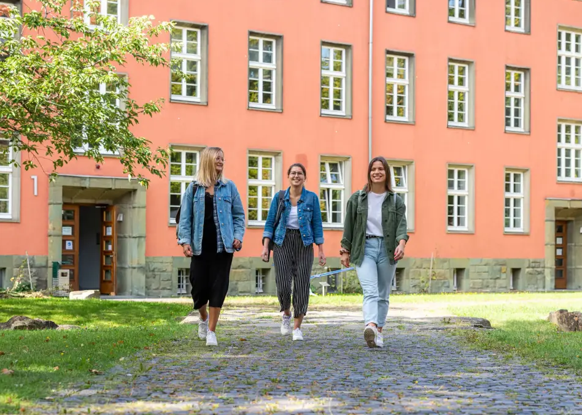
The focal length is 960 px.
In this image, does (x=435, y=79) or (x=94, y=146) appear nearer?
(x=94, y=146)

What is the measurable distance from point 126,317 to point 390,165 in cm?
1436

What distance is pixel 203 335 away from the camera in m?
9.71

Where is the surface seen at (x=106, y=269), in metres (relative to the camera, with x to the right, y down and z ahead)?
(-4.62, 1.55, 24.12)

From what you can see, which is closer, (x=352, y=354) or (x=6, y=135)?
(x=352, y=354)

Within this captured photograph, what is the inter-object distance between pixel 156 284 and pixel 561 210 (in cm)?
1398

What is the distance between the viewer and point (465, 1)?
28563 mm

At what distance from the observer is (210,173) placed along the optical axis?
918 centimetres

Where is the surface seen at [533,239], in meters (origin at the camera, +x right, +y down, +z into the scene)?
(7.41, 0.99, 29.47)

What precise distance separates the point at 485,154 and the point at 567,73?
14.7ft

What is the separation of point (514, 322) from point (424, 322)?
1.30m

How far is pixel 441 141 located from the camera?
27.7 meters

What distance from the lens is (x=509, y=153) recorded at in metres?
28.9

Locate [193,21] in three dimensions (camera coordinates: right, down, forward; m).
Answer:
(-2.40, -4.60, 23.78)

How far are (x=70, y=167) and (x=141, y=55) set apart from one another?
7.25 meters

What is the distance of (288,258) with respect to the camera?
396 inches

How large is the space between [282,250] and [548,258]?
2116cm

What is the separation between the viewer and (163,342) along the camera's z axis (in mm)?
9493

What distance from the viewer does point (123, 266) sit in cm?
2340

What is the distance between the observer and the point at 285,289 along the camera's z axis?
10092 millimetres

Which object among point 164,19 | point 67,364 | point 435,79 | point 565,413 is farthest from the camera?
point 435,79

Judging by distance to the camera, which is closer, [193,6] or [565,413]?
[565,413]

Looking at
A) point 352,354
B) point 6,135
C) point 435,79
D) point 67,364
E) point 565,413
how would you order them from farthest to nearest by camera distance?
point 435,79 → point 6,135 → point 352,354 → point 67,364 → point 565,413
